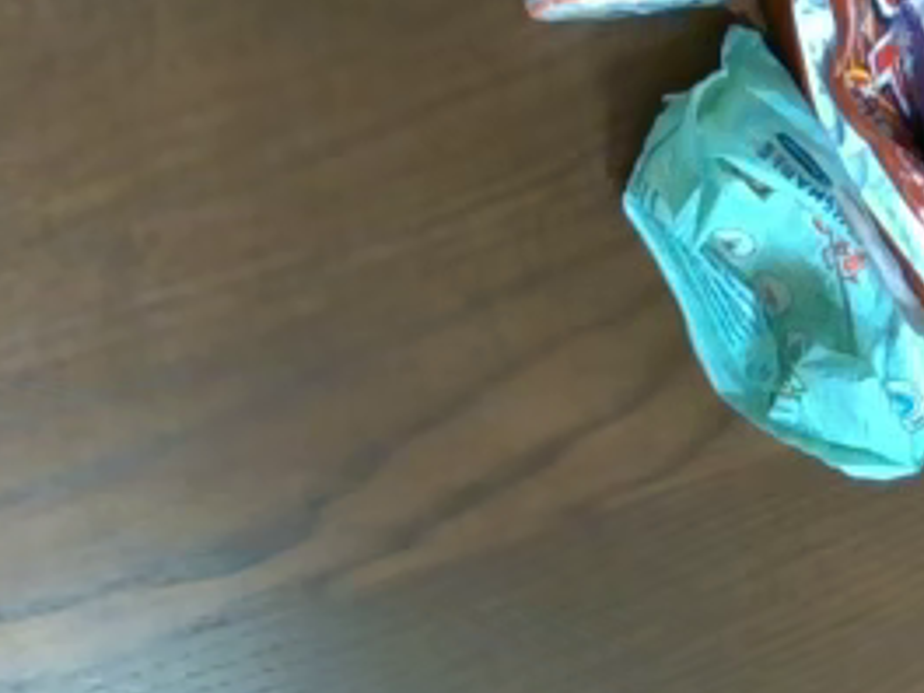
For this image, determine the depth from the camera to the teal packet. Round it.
11 inches
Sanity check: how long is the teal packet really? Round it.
4 inches
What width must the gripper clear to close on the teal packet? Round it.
2 inches
